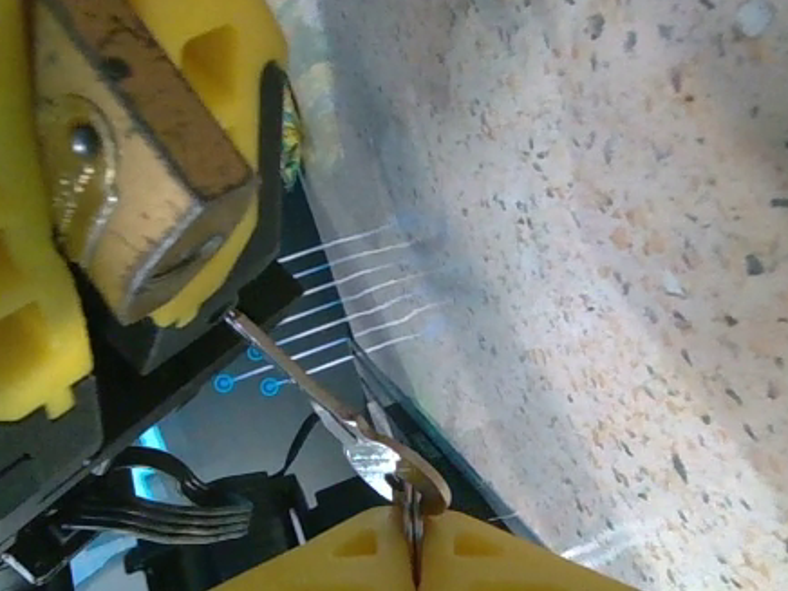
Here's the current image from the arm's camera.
Need depth of the padlock from the camera.
about 2.5 in
Estimate the actual length of the padlock.
about 1.1 in
